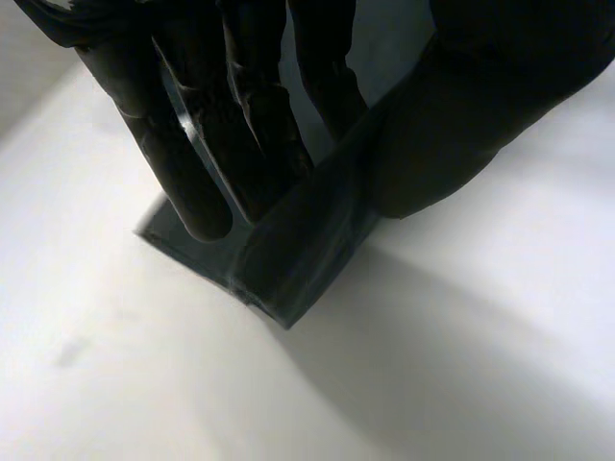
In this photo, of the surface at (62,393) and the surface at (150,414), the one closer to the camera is the surface at (150,414).
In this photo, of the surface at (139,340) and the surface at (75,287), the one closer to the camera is the surface at (139,340).
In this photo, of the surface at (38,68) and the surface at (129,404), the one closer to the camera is the surface at (129,404).
